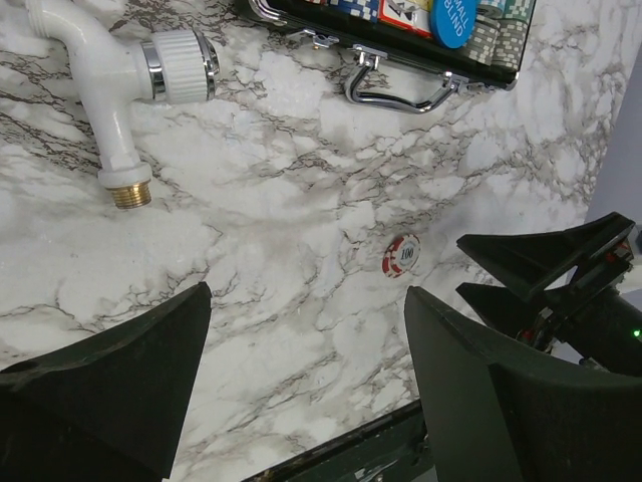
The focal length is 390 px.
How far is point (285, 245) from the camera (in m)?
0.326
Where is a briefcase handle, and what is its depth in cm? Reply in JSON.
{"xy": [394, 102], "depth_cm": 34.0}
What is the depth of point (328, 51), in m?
0.296
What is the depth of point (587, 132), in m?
0.613
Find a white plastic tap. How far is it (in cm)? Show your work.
Pixel: (121, 90)
Edge pixels: (82, 103), (212, 46)
Apparent span = sqrt((212 - 82)^2 + (103 - 46)^2) = 142 px
Actual span ≈ 7.4 cm
Depth = focal length * actual span / apparent span = 390 * 7.4 / 142 = 20.3 cm
